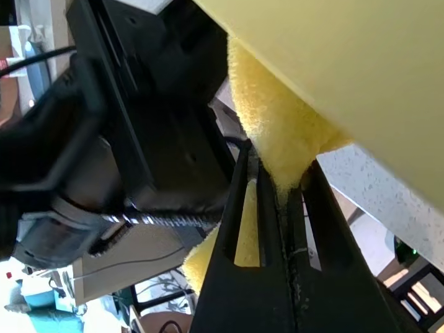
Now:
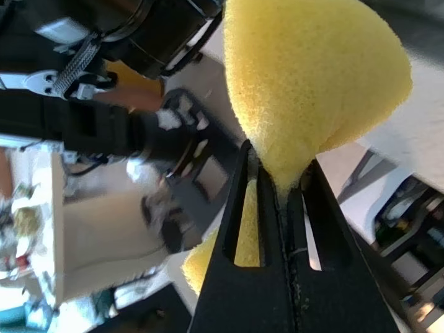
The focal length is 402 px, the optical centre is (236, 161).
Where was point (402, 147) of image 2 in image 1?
[418, 235]
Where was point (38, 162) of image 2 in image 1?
hidden
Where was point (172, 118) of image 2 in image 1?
hidden
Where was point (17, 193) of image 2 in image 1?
hidden
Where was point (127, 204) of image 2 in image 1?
hidden
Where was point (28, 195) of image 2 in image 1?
hidden
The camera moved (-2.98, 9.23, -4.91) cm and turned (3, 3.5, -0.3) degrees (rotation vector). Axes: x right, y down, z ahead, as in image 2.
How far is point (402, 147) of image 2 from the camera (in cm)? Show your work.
Match in image 1: (418, 235)
Lens distortion: small
Without the rotation = (418, 235) rotated by (-3, -3.5, 0.3) degrees = (391, 256)
Parallax in y = 256 - 147 = 109 px
Pixels from centre = 256 - 161 = 95 px
Depth = (focal length · move down - pixels from centre · move ahead) / parallax = (402 · 9.23 - 95 · (-4.91)) / 109 = (3710.46 - (-466.45)) / 109 = 4176.91 / 109 = 38.3 cm
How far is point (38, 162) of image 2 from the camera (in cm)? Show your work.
Match in image 1: hidden, so can't triangulate
Estimated depth ≈ 145.2 cm
